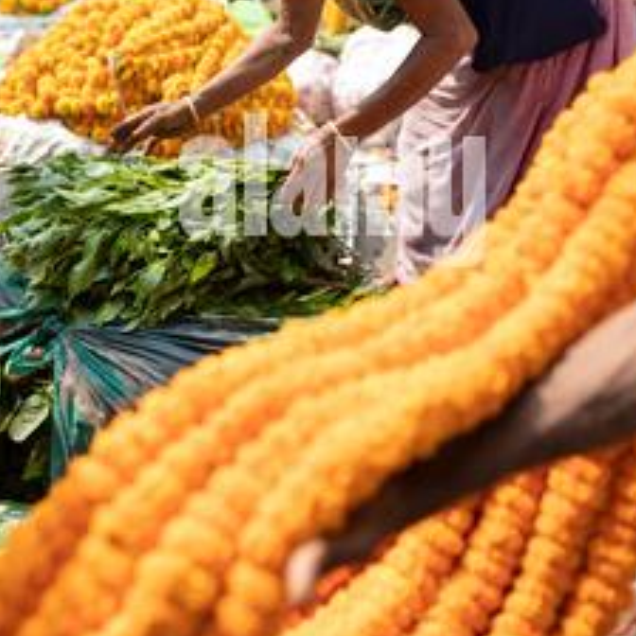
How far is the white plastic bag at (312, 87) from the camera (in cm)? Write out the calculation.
Edges: (314, 48), (311, 125)
True size: about 25.4 cm
Size in pixels = sqrt((314 - 311)^2 + (125 - 48)^2) = 77 px
Focal length: about 1660 px
Depth = focal length * true size / size in pixels = 1660 * 25.4 / 77 = 547.6 cm
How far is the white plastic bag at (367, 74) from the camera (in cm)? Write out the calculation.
Edges: (401, 25), (374, 144)
True size: about 39.0 cm
Size in pixels = sqrt((401 - 374)^2 + (144 - 25)^2) = 122 px
Depth = focal length * true size / size in pixels = 1660 * 39.0 / 122 = 530.7 cm
